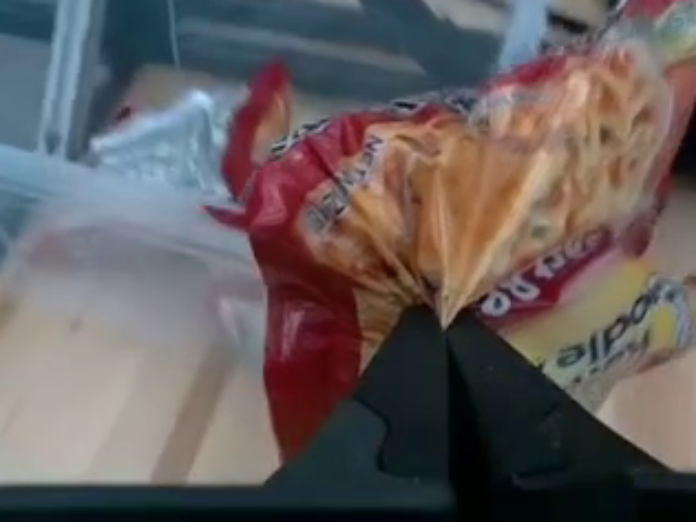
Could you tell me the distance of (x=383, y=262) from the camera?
11.3 cm

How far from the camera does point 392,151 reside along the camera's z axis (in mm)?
118

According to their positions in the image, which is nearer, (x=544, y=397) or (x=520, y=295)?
(x=544, y=397)

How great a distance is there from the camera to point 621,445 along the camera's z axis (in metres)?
0.067

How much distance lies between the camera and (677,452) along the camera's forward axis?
1.018 feet

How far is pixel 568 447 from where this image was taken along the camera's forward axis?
2.59 inches

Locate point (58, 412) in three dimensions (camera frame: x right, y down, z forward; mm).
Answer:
(-132, 69, 334)

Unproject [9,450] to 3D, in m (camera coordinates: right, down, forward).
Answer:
(-0.149, 0.083, 0.324)

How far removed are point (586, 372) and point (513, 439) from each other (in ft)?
0.204

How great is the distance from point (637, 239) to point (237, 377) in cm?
24.2

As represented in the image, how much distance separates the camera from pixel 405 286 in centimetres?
11.0

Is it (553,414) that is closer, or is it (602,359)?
(553,414)

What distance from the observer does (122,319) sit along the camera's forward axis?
0.361 metres

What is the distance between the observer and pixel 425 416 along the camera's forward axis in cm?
7.2

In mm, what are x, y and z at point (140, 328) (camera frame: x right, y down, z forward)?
(-102, 33, 359)

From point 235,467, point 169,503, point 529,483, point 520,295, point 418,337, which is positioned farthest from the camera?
point 235,467

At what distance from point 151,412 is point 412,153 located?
253 millimetres

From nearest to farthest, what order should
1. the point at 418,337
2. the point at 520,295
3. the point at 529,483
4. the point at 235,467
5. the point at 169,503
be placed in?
the point at 169,503
the point at 529,483
the point at 418,337
the point at 520,295
the point at 235,467

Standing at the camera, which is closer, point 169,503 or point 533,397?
point 169,503

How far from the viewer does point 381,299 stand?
0.113 m

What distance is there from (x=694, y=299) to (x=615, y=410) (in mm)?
206

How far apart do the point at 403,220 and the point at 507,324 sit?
0.025 metres
